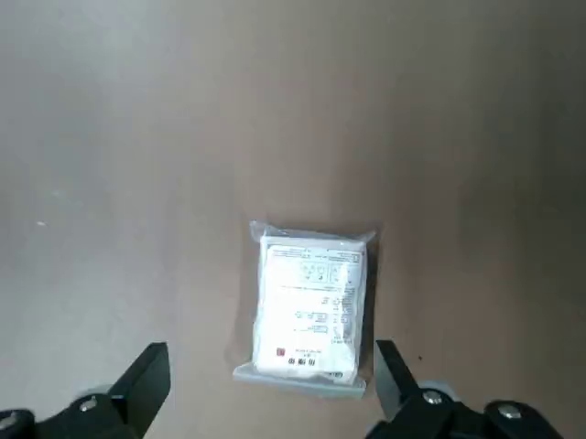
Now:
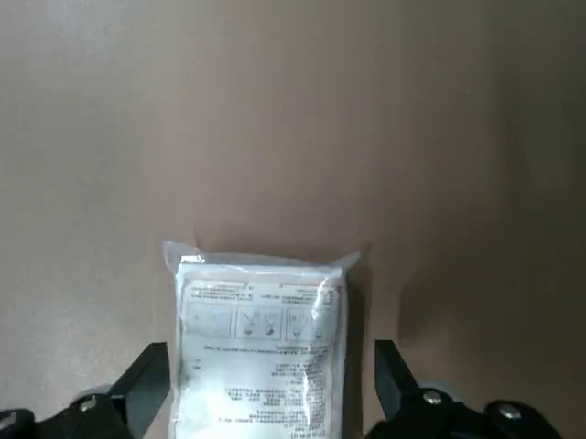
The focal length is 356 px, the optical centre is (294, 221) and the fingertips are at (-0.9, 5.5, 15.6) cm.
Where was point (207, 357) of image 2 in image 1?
[282, 292]
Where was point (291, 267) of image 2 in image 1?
[334, 239]
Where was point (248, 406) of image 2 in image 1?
[306, 322]
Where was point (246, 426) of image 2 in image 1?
[305, 334]
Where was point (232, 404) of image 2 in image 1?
[297, 321]
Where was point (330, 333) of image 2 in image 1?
[356, 280]
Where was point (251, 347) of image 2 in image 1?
[309, 286]
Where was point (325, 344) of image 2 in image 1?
[353, 286]
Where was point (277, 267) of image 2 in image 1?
[325, 239]
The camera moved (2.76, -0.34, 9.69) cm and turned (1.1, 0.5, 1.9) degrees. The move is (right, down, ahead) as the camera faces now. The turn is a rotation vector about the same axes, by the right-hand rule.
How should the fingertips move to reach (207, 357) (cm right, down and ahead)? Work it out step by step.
In image 1: (282, 292)
Lens distortion: small
Without the rotation = (282, 292) rotated by (-1.1, -0.5, -1.9) degrees = (281, 300)
Parallax in x = 281 - 207 = 74 px
Pixels from centre = 281 - 294 = -13 px
Depth = (focal length * move right - pixels from centre * move ahead) / parallax = (356 * 2.76 - (-13) * 9.69) / 74 = (982.56 - (-125.97)) / 74 = 1108.53 / 74 = 15.0 cm
Right of the camera = (x - centre x) * depth / focal length = (207 - 294) * 15.0 / 356 = -3.7 cm
Down from the camera = (y - centre y) * depth / focal length = (357 - 221) * 15.0 / 356 = 5.7 cm
Offset = (right, down, depth) - fingertips = (-3.7, 5.7, 15.0) - (-0.9, 5.5, 15.6) = (-2.8, 0.2, -0.6) cm
Would the fingertips close on that exact spot? maybe
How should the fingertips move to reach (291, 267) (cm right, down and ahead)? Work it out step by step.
In image 1: (334, 239)
Lens distortion: small
Without the rotation = (334, 239) rotated by (-1.1, -0.5, -1.9) degrees = (332, 245)
Parallax in x = 332 - 291 = 41 px
Pixels from centre = 332 - 294 = 38 px
Depth = (focal length * move right - pixels from centre * move ahead) / parallax = (356 * 2.76 - 38 * 9.69) / 41 = (982.56 - 368.22) / 41 = 614.34 / 41 = 15.0 cm
Right of the camera = (x - centre x) * depth / focal length = (291 - 294) * 15.0 / 356 = -0.1 cm
Down from the camera = (y - centre y) * depth / focal length = (267 - 221) * 15.0 / 356 = 1.9 cm
Offset = (right, down, depth) - fingertips = (-0.1, 1.9, 15.0) - (-0.9, 5.5, 15.6) = (0.8, -3.6, -0.6) cm
Would the fingertips close on that exact spot? no
